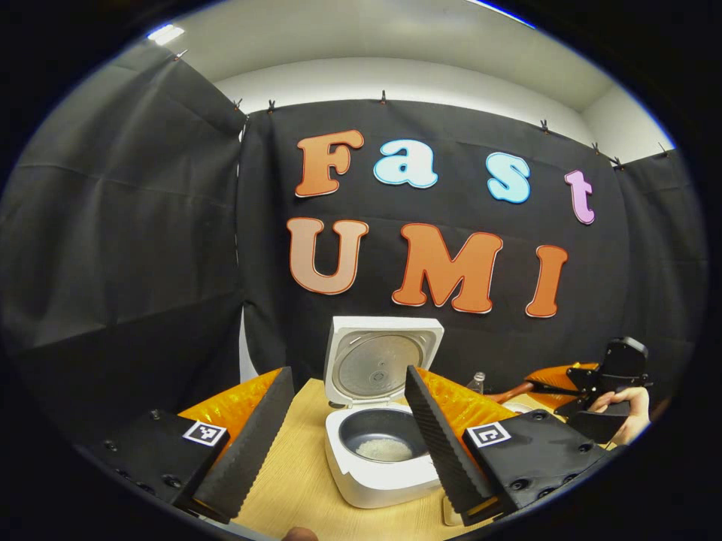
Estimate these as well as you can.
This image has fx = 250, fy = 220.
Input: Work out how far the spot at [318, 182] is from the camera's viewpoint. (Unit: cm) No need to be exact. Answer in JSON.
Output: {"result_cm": 84}
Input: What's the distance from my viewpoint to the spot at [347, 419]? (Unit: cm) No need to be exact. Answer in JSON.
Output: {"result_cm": 43}
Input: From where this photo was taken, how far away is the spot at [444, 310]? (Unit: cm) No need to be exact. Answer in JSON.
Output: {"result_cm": 79}
